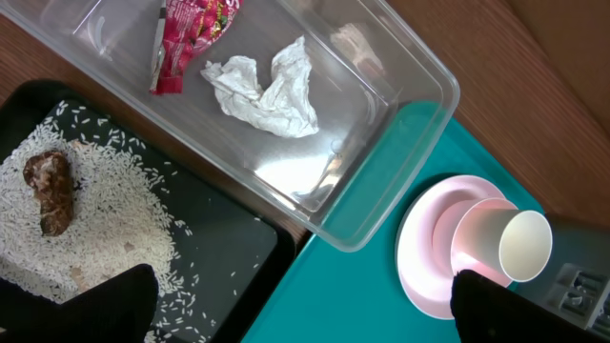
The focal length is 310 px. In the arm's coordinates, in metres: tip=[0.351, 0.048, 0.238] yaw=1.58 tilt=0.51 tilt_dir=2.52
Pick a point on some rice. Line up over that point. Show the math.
Rice: pixel (121, 217)
Where the gripper would land: (233, 192)
Offset right in the image ≈ -0.104 m
Offset up in the image ≈ -0.022 m
Image right, in the arm's axes = (cos(yaw), sin(yaw)) = (cos(1.58), sin(1.58)) = (-0.009, 1.000)
Image up, in the arm's axes = (-sin(yaw), cos(yaw)) = (-1.000, -0.009)
Move = offset right × image right + offset up × image up = -0.104 × (-0.009, 1.000) + (-0.022) × (-1.000, -0.009) = (0.023, -0.104) m
Goal = tip + move = (0.351, 0.048) + (0.023, -0.104) = (0.374, -0.056) m
Length of the move = √(0.023² + (-0.104)²) = 0.107 m
Lined up already (within 0.02 m)? 0.107 ≥ 0.02, so no
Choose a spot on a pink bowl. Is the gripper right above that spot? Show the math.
Pink bowl: pixel (454, 261)
Where the gripper would land: (233, 192)
Offset right in the image ≈ 0.246 m
Offset up in the image ≈ -0.083 m
Image right, in the arm's axes = (cos(yaw), sin(yaw)) = (cos(1.58), sin(1.58)) = (-0.009, 1.000)
Image up, in the arm's axes = (-sin(yaw), cos(yaw)) = (-1.000, -0.009)
Move = offset right × image right + offset up × image up = 0.246 × (-0.009, 1.000) + (-0.083) × (-1.000, -0.009) = (0.081, 0.247) m
Goal = tip + move = (0.351, 0.048) + (0.081, 0.247) = (0.432, 0.295) m
Length of the move = √(0.081² + 0.247²) = 0.260 m
Lined up (within 0.02 m)? 0.260 ≥ 0.02, so no
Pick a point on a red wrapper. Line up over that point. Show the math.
Red wrapper: pixel (195, 20)
Where the gripper would land: (233, 192)
Offset right in the image ≈ -0.035 m
Offset up in the image ≈ 0.159 m
Image right, in the arm's axes = (cos(yaw), sin(yaw)) = (cos(1.58), sin(1.58)) = (-0.009, 1.000)
Image up, in the arm's axes = (-sin(yaw), cos(yaw)) = (-1.000, -0.009)
Move = offset right × image right + offset up × image up = -0.035 × (-0.009, 1.000) + 0.159 × (-1.000, -0.009) = (-0.159, -0.036) m
Goal = tip + move = (0.351, 0.048) + (-0.159, -0.036) = (0.192, 0.012) m
Length of the move = √((-0.159)² + (-0.036)²) = 0.163 m
Lined up already (within 0.02 m)? 0.163 ≥ 0.02, so no
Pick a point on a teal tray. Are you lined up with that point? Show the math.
Teal tray: pixel (337, 301)
Where the gripper would land: (233, 192)
Offset right in the image ≈ 0.121 m
Offset up in the image ≈ -0.134 m
Image right, in the arm's axes = (cos(yaw), sin(yaw)) = (cos(1.58), sin(1.58)) = (-0.009, 1.000)
Image up, in the arm's axes = (-sin(yaw), cos(yaw)) = (-1.000, -0.009)
Move = offset right × image right + offset up × image up = 0.121 × (-0.009, 1.000) + (-0.134) × (-1.000, -0.009) = (0.133, 0.122) m
Goal = tip + move = (0.351, 0.048) + (0.133, 0.122) = (0.484, 0.170) m
Length of the move = √(0.133² + 0.122²) = 0.180 m
Lined up (within 0.02 m)? 0.180 ≥ 0.02, so no
